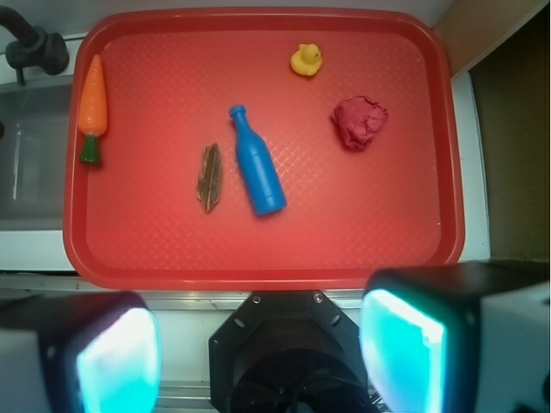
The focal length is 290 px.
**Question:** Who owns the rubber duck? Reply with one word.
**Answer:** Unknown

**Question:** What depth would a depth sensor at the camera report for the red paper seen at (359, 122)? Use metres. A rough figure will do.
**Answer:** Approx. 0.29 m.

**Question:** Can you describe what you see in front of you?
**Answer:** A red tray holds a toy carrot, a blue bottle, a small yellow duck, a crumpled pinkish-red lump and a thin brown piece that looks like a dried leaf. Part of a sink with a dark faucet is on the left, and a wooden panel is on the right. My gripper, with its glowing cyan fingertips, is at the bottom of the view.

**Question:** Estimate the distance from the camera to the spot at (424, 213). Use metres. A rough figure will do.
**Answer:** Approx. 0.30 m.

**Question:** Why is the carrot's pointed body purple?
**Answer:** It's orange, not purple.

**Question:** Can you tell if the red tray seen at (258, 258) is more than 0.6 m away from the camera?
**Answer:** Nope.

